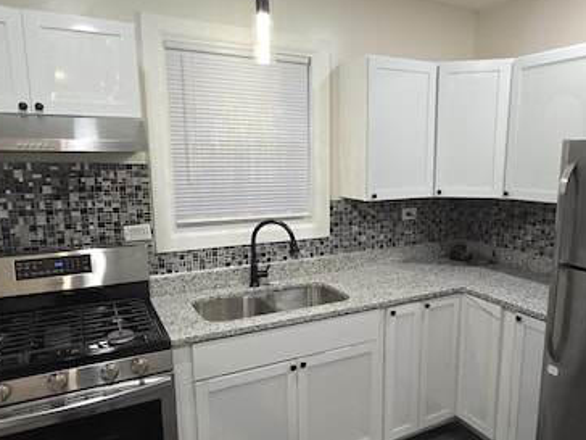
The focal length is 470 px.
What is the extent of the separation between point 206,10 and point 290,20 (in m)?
0.45

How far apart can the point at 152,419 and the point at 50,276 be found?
801 millimetres

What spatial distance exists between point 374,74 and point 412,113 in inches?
12.8

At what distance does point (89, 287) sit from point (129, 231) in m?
0.33

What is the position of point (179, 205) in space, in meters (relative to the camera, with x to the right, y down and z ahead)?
(-0.58, -0.07, 2.53)

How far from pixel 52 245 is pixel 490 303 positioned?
2.16 metres

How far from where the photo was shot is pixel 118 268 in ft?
7.46

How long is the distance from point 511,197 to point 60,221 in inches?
91.5

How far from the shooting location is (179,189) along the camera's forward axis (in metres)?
2.52

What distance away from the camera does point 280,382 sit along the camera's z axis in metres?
2.11

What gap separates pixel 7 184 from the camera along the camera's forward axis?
7.13 feet

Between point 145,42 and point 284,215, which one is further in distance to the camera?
point 284,215

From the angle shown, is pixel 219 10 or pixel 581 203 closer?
pixel 581 203

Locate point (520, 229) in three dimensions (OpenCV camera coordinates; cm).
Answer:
(146, 6, 285)

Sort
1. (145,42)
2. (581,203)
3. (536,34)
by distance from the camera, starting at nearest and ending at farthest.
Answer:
(581,203), (145,42), (536,34)

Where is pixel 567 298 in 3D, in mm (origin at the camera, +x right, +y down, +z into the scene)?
(1120, 322, 1776)

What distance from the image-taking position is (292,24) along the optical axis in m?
2.64

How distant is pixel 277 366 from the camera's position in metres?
2.09

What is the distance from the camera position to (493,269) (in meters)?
2.86

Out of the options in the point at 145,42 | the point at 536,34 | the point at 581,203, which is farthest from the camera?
the point at 536,34

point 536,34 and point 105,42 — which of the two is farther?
point 536,34

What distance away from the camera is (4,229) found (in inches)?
85.9

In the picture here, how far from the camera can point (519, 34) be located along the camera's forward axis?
289 centimetres
